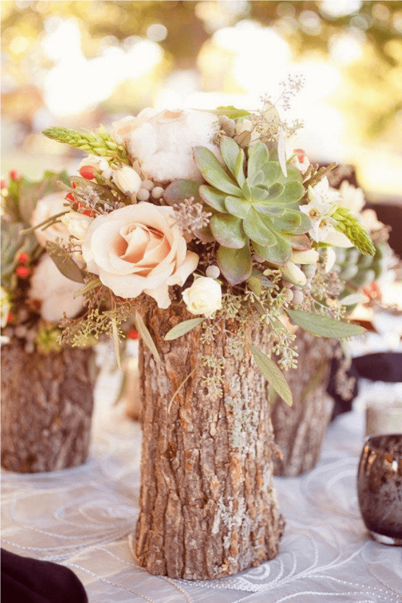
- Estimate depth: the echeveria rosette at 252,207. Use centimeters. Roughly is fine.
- 65 cm
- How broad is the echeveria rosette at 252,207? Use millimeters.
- 93 mm
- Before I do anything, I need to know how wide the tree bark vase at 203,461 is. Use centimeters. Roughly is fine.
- 10 cm
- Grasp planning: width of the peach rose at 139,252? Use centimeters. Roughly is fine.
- 8 cm
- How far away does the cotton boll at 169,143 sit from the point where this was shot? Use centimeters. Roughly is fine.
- 66 cm
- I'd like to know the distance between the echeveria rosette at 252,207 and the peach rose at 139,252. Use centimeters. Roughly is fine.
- 9 cm
